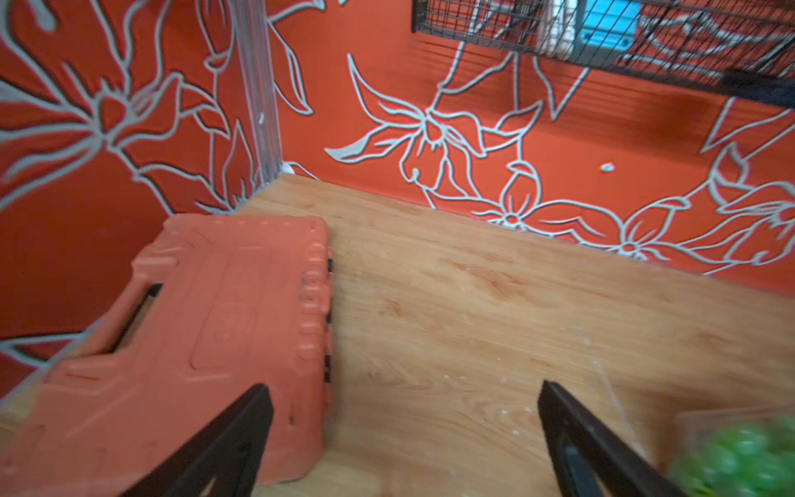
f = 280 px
How far does the arm still need to advance before the fingertips are even with the orange tool case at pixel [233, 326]?
(A) 0.08 m
(B) 0.12 m
-> B
gripper has to go right for the orange tool case?
(A) Yes
(B) No
-> B
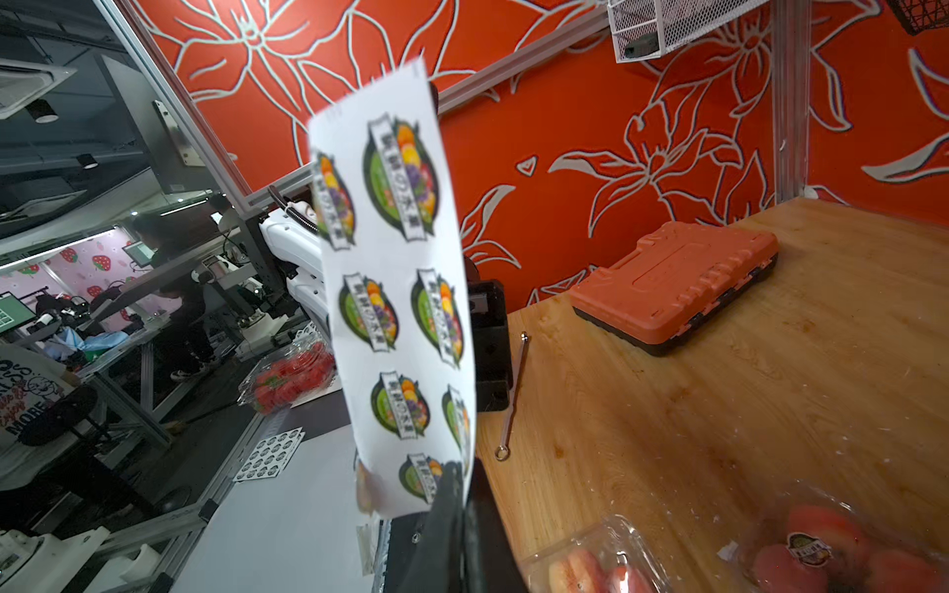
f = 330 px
How far does the arm still need to advance before the fingertips are even with the small metal wrench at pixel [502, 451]?
(A) 0.51 m
(B) 0.26 m
-> B
gripper has to go right for the small metal wrench?
(A) No
(B) Yes
-> B
